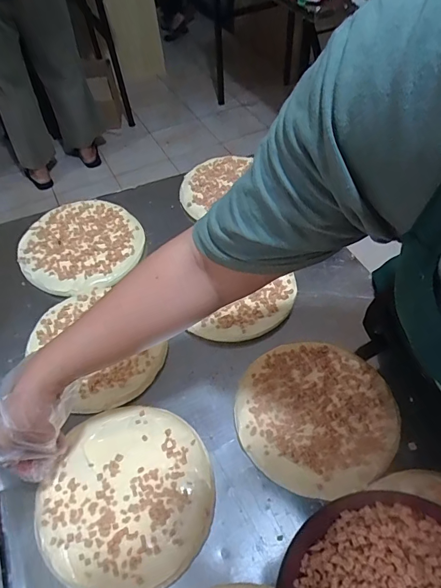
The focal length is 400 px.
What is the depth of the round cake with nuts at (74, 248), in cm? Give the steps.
Endpoints: (17, 248), (144, 248)
Actual span ~ 21.8 cm
Apparent span = 144 - 17 = 127 px
Depth = focal length * actual span / apparent span = 400 * 21.8 / 127 = 68.7 cm
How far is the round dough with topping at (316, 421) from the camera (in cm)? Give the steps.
Endpoints: (234, 421), (400, 421)
Actual span ~ 21.2 cm
Apparent span = 400 - 234 = 166 px
Depth = focal length * actual span / apparent span = 400 * 21.2 / 166 = 51.1 cm
